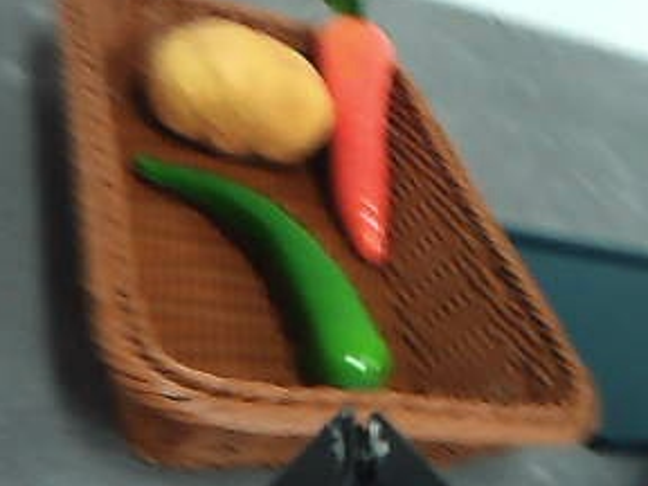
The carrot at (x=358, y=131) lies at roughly 0.51 m from the camera.
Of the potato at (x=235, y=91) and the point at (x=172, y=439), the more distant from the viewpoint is the potato at (x=235, y=91).
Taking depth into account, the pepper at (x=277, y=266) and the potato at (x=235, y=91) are 0.10 m apart.
